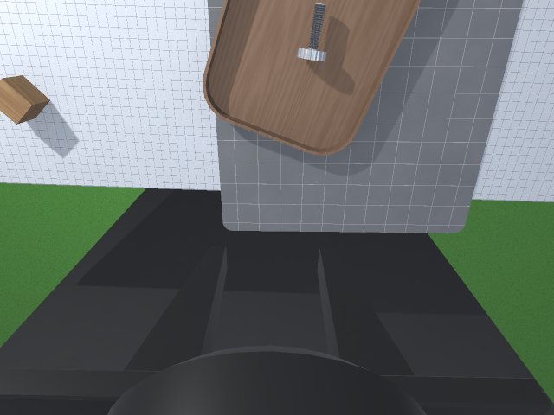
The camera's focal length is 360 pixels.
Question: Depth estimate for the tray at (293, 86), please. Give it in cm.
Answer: 39.0

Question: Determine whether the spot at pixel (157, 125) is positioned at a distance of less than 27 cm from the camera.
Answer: no

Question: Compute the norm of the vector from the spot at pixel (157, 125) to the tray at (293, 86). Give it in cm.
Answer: 16.4

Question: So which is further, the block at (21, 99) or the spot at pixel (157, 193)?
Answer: spot at pixel (157, 193)

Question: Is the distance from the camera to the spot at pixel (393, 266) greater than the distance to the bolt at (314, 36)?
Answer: yes

